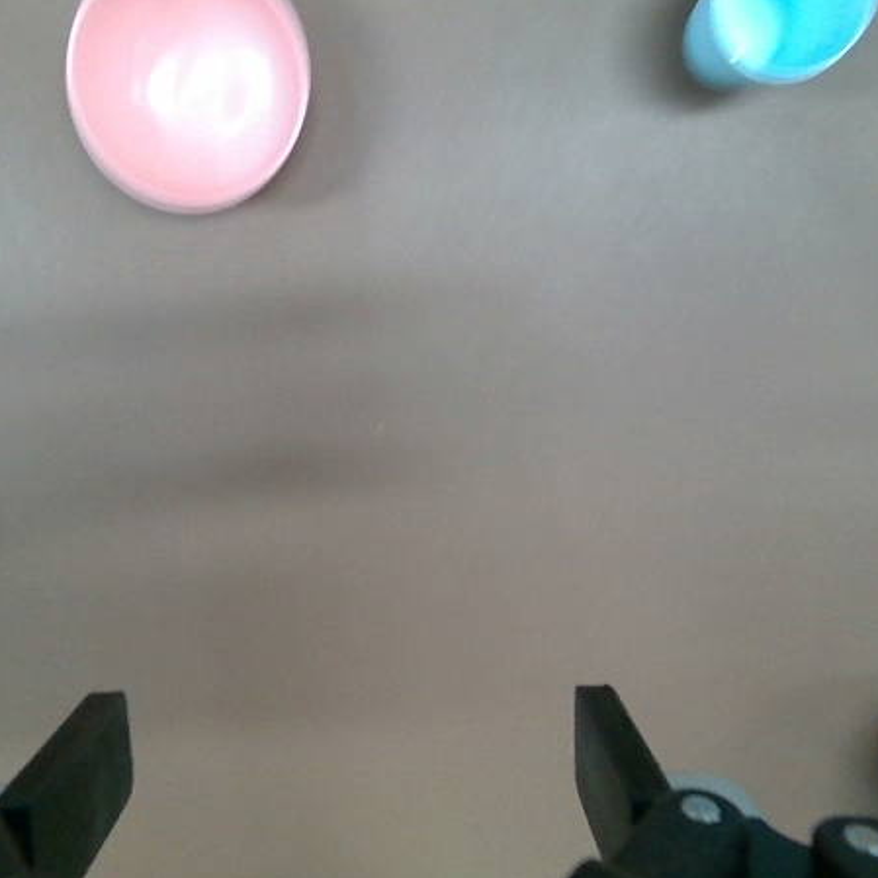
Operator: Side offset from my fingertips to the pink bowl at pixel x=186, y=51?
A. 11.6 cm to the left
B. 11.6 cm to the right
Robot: A
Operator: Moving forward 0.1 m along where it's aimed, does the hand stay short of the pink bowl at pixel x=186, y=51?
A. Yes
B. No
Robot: A
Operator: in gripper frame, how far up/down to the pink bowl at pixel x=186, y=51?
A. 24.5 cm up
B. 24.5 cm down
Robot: A
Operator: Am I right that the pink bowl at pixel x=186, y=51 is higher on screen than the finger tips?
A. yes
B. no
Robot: A
